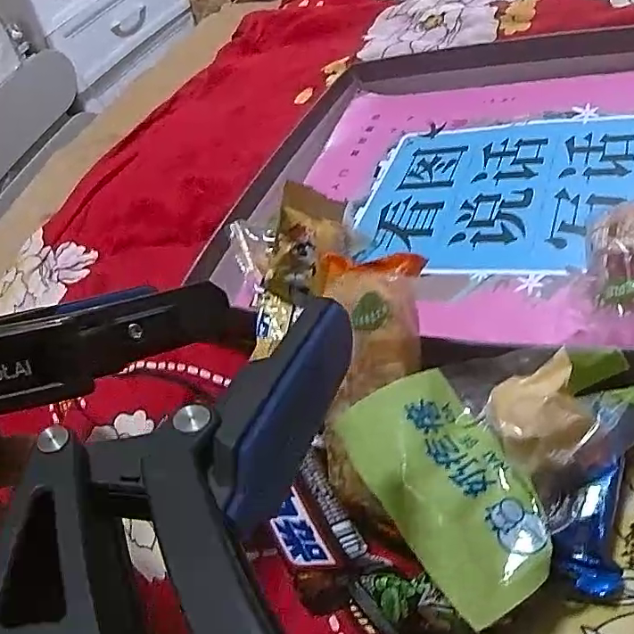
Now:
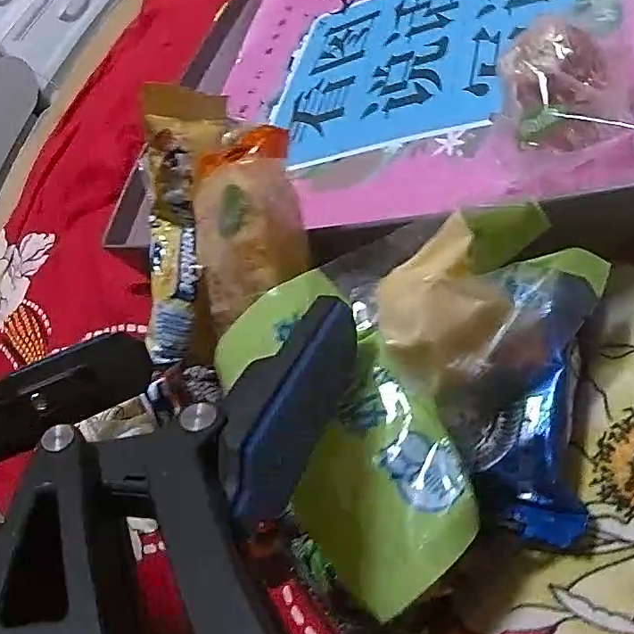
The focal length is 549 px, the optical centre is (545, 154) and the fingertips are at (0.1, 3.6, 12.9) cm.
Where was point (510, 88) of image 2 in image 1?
[599, 257]
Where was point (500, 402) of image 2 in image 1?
[569, 488]
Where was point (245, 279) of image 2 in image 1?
[377, 369]
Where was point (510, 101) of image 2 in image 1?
[598, 267]
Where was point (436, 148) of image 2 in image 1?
[518, 285]
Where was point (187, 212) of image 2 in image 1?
[304, 296]
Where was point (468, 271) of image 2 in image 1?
[568, 392]
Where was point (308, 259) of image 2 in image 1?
[420, 358]
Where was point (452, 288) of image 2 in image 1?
[559, 403]
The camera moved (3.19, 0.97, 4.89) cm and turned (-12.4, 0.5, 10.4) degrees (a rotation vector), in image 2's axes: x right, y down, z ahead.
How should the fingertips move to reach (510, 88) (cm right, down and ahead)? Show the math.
In image 1: (599, 257)
Lens distortion: small
With the camera's turn undone = (599, 257) rotated by (12.4, -0.5, -10.4) degrees = (600, 127)
Disparity in x = 600 − 510 = 90 px
Pixels from centre = 600 − 545 = 55 px
Depth = (focal length × move right − pixels from centre × move ahead) / disparity = (549 × 3.19 − 55 × 4.89) / 90 = (1751.31 − 268.95) / 90 = 1482.36 / 90 = 16.5 cm
Right of the camera = (x − centre x) × depth / focal length = (510 − 545) × 16.5 / 549 = -1.1 cm
Down from the camera = (y − centre y) × depth / focal length = (88 − 154) × 16.5 / 549 = -2.0 cm
From the fingertips = (right, down, depth) − fingertips = (-1.1, -2.0, 16.5) − (0.1, 3.6, 12.9) = (-1.2, -5.6, 3.6) cm
Between the fingers? no
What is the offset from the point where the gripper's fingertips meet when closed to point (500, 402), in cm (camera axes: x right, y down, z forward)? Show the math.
In image 1: (569, 488)
Lens distortion: too large to triangulate
Depth ≈ 11.6 cm
Right of the camera ≈ -1.0 cm
Down from the camera ≈ 5.7 cm
From the fingertips = (right, down, depth) − fingertips = (-1.0, 5.7, 11.6) − (0.1, 3.6, 12.9) = (-1.1, 2.1, -1.3) cm
Between the fingers? maybe
